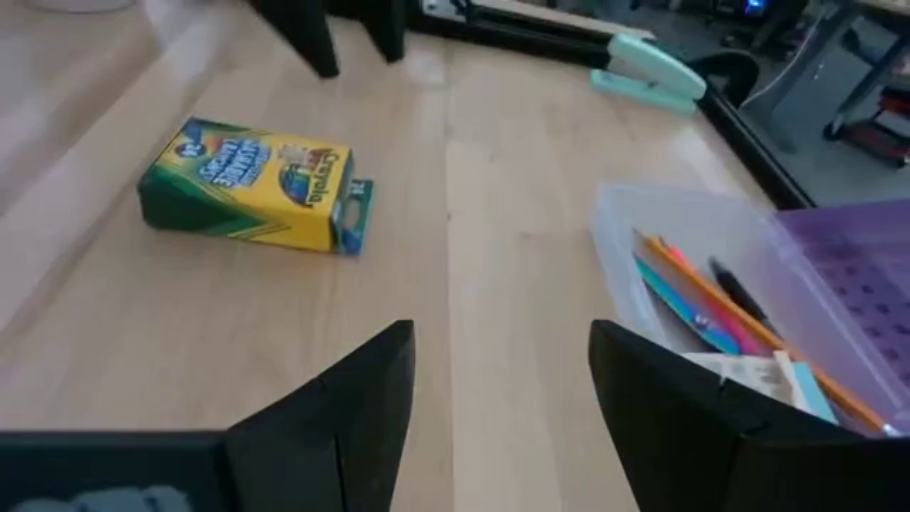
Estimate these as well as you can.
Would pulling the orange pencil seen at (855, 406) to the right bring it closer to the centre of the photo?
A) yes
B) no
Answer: B
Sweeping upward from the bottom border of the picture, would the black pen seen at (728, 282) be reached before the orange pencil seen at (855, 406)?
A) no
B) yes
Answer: A
